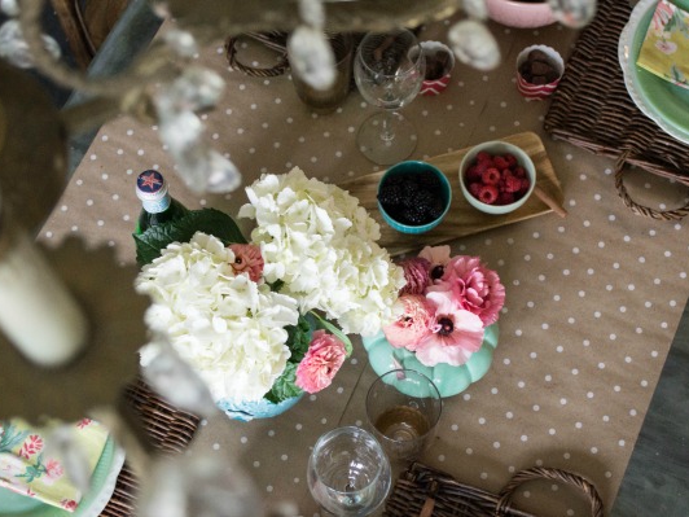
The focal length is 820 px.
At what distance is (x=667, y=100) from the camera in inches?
47.8

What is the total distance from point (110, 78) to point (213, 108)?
0.14 ft

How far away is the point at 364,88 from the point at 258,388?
0.51m

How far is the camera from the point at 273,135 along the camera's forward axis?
125cm

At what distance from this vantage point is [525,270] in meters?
1.17

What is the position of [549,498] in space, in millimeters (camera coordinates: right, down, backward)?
(261, 305, -1043)

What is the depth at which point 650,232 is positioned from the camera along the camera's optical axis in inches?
46.7

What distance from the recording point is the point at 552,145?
1.24 metres

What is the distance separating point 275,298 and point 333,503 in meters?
0.30

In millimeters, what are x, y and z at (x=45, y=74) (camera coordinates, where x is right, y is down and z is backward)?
(-123, -76, -335)

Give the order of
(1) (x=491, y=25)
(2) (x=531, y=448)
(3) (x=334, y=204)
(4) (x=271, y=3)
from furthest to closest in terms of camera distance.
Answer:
(1) (x=491, y=25)
(2) (x=531, y=448)
(3) (x=334, y=204)
(4) (x=271, y=3)

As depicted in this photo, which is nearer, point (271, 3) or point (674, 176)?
point (271, 3)

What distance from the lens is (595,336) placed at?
1132 mm

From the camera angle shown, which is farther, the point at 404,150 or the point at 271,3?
the point at 404,150

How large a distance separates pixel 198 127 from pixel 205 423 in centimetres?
85

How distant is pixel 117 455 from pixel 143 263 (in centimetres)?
26

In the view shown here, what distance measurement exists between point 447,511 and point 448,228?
15.4 inches

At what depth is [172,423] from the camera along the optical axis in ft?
3.47

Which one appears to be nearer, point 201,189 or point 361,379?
point 201,189

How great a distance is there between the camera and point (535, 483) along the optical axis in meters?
1.05

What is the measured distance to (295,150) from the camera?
1.24 metres

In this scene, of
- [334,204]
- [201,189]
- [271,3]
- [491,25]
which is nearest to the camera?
[201,189]

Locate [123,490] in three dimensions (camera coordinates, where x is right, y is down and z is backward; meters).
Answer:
(-0.28, 0.29, -1.02)
